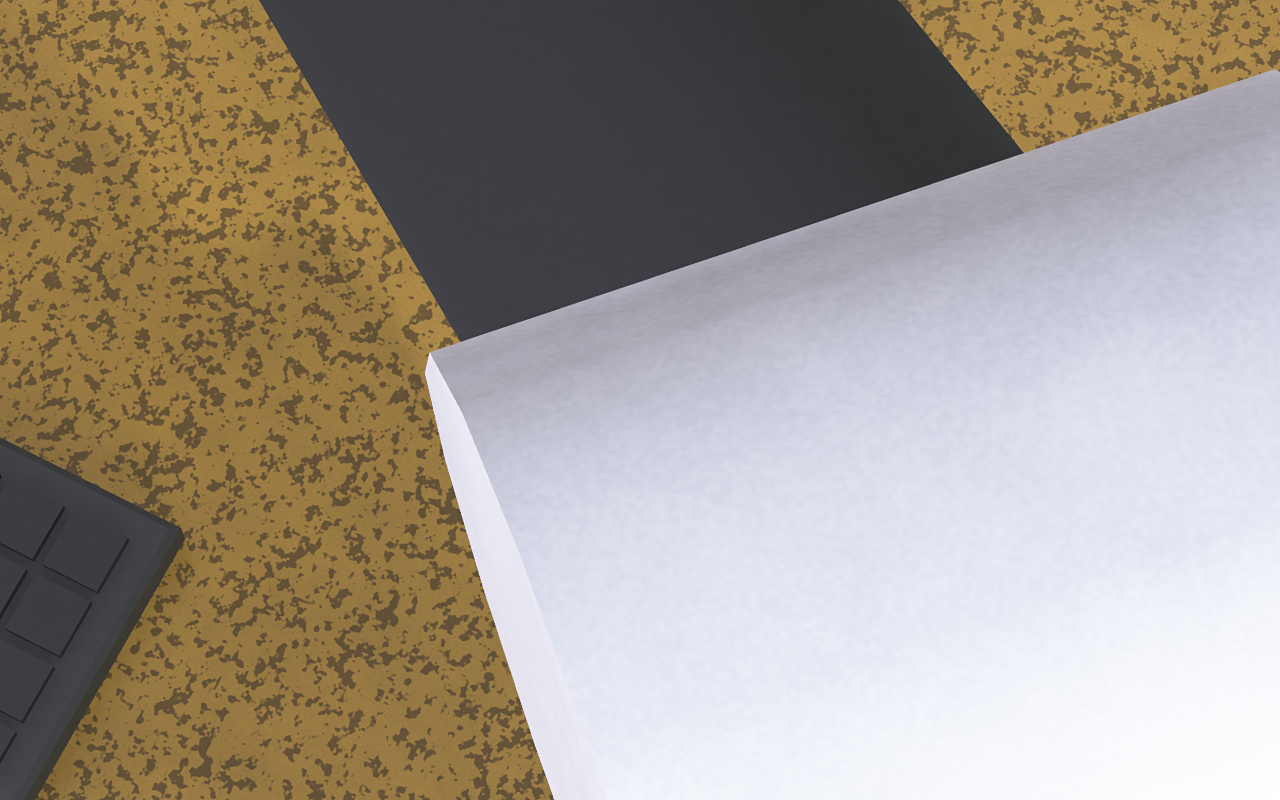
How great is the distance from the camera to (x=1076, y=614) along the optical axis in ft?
0.87

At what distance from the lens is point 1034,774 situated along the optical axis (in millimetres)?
266

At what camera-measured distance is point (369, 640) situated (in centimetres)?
86.4

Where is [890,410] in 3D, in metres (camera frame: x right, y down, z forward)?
(0.020, 0.001, 0.270)

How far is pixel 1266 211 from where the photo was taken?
279 millimetres

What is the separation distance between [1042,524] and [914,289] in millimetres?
25

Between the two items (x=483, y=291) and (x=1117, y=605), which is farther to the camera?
(x=483, y=291)

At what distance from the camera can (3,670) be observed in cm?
84.3

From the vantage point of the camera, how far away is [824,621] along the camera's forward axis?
0.866 ft

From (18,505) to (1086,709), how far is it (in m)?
0.62

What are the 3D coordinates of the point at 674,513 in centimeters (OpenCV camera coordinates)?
(0.3, 0.9, 26.6)

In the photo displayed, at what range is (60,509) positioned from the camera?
2.811 ft

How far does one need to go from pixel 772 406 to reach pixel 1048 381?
23mm

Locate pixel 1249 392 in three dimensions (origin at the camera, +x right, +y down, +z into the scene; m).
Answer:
(0.049, -0.001, 0.270)

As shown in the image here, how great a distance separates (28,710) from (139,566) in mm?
46

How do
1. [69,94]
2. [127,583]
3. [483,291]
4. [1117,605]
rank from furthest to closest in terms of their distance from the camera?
1. [69,94]
2. [127,583]
3. [483,291]
4. [1117,605]

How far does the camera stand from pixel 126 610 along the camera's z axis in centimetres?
85.2

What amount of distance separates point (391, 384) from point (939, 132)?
58.5 cm

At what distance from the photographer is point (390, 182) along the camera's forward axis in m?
0.34

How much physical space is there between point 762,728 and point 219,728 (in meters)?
0.61

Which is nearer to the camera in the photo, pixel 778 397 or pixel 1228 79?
pixel 778 397

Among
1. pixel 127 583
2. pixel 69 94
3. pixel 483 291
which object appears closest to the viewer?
pixel 483 291
